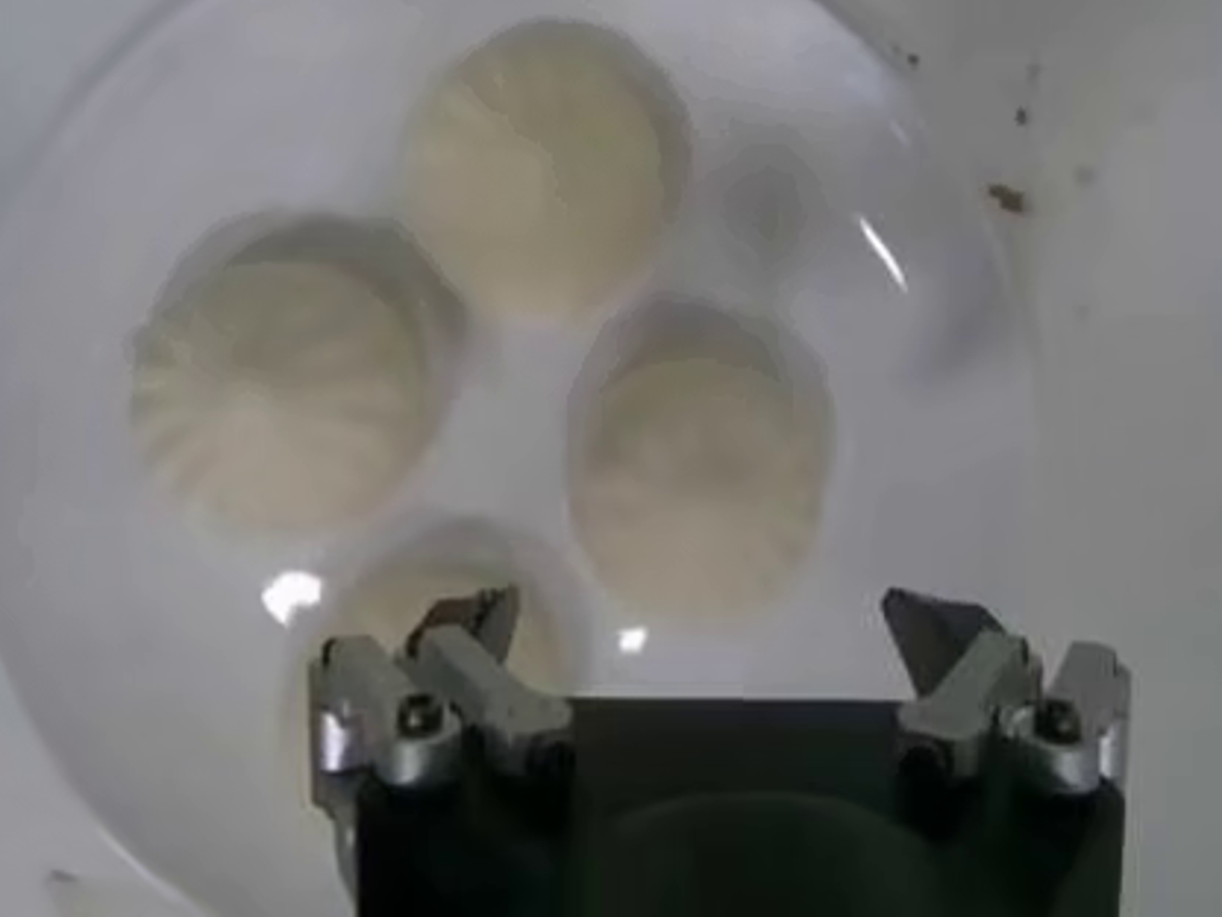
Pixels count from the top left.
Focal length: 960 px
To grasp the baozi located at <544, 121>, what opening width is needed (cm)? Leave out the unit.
9.0

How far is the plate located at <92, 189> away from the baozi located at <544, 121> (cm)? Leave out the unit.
12.9

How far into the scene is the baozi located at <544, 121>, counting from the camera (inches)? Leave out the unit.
11.7

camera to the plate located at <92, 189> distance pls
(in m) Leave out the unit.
0.266

